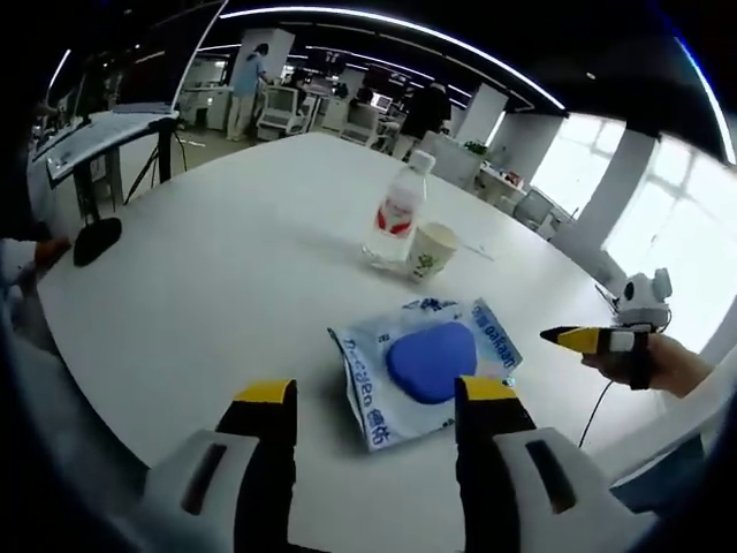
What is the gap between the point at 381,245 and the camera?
1.101 feet

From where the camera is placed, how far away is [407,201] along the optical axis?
0.954 feet

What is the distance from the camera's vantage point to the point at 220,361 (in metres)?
0.179

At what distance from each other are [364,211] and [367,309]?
259mm

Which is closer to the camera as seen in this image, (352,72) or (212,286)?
(212,286)

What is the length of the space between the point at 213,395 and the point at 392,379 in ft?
0.517

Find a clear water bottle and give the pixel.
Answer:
(395, 217)

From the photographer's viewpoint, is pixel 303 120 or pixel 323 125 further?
pixel 323 125

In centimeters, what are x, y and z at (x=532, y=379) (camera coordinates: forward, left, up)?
(29.4, -24.2, -16.4)

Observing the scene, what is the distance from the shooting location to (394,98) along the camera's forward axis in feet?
8.871

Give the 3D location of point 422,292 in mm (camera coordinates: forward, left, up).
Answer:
(358, -68, -27)

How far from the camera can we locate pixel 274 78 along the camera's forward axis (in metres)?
2.278

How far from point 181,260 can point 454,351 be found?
339 millimetres

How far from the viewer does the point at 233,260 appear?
0.889 ft

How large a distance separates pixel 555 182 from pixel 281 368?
168.41 inches

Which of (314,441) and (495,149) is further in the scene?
(495,149)

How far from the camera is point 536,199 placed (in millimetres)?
2479

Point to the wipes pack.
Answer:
(424,372)

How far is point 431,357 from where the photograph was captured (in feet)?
0.705
